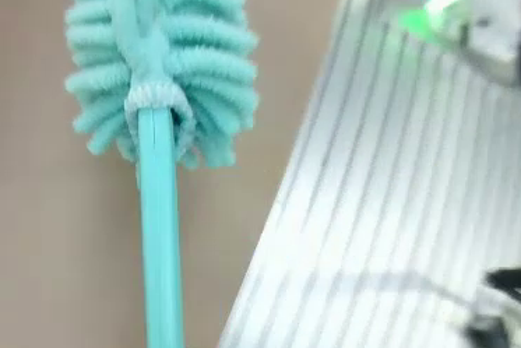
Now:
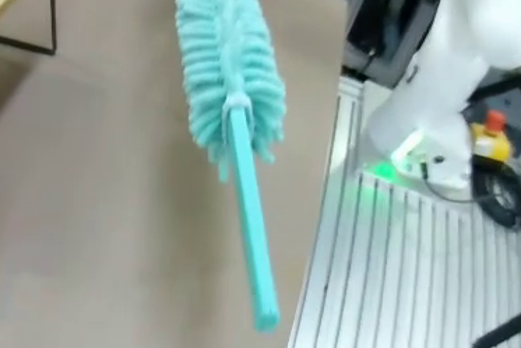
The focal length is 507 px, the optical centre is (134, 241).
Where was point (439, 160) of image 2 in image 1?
[484, 23]
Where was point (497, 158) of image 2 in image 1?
out of view
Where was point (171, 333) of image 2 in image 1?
[101, 243]
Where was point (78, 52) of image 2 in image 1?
out of view
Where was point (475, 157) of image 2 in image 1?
out of view
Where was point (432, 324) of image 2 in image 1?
[446, 223]
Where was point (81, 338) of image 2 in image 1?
out of view
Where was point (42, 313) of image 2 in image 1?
out of view
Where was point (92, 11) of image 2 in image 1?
out of view
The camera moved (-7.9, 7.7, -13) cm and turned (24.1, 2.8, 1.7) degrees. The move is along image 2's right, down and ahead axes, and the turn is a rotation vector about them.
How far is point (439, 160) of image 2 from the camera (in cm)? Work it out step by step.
Same point in image 1: (484, 23)
Lens distortion: too large to triangulate
Depth: about 77.2 cm
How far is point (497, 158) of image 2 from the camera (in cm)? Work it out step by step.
Same point in image 1: out of view, so can't triangulate
Depth: about 78.9 cm
